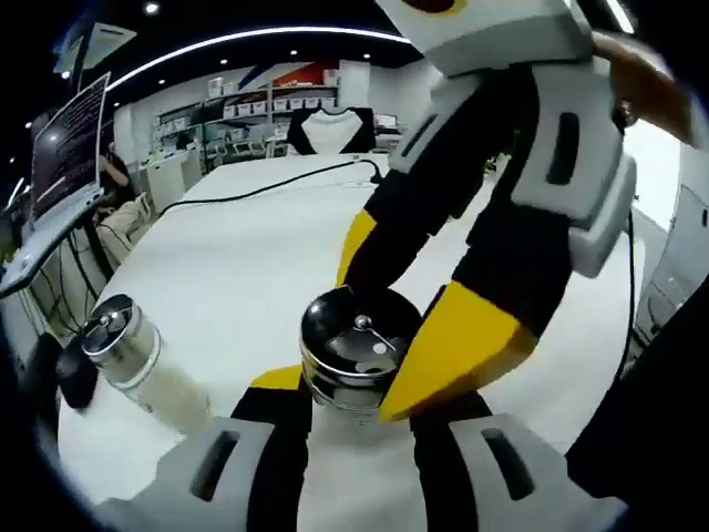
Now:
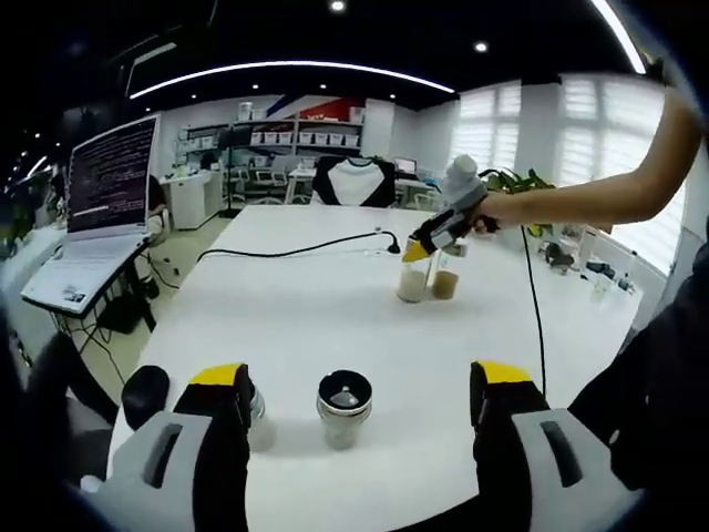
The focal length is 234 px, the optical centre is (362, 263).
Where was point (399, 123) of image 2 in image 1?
[376, 82]
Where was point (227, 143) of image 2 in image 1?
[199, 120]
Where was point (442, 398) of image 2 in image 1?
hidden
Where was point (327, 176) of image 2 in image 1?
[301, 128]
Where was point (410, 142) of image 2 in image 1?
[389, 99]
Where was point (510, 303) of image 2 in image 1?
hidden
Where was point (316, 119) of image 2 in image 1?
[289, 85]
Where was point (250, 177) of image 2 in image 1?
[228, 151]
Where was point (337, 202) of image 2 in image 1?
[314, 152]
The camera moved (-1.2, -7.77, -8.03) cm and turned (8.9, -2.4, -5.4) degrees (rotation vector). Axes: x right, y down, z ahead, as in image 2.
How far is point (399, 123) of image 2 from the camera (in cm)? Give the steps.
Match in image 1: (376, 82)
Lens distortion: too large to triangulate
Depth by eye ≈ 475.6 cm
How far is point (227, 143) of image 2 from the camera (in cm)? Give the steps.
Match in image 1: (199, 120)
Lens distortion: too large to triangulate
Depth by eye ≈ 279.8 cm
